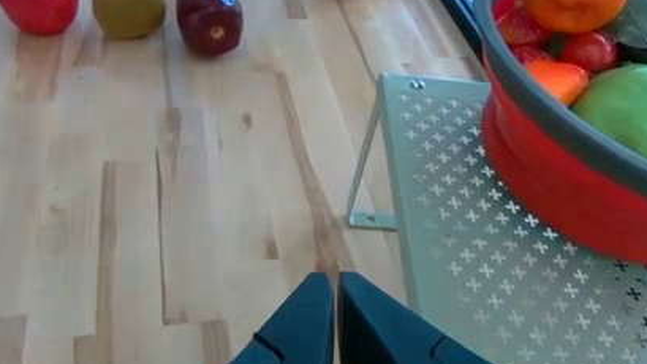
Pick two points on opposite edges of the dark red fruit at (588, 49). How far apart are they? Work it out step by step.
True size ≈ 2.4 cm
Opposite edges: (567, 41), (615, 61)
Apparent size = sqrt((615 - 567)^2 + (61 - 41)^2) = 52 px
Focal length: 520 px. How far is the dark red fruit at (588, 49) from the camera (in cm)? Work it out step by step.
Depth = focal length * true size / apparent size = 520 * 2.4 / 52 = 24.0 cm
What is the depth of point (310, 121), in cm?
48.6
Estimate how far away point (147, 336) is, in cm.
34.0
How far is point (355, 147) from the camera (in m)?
0.470
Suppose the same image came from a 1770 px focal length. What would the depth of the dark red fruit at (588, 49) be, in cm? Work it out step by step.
Depth = focal length * true size / apparent size = 1770 * 2.4 / 52 = 81.7 cm
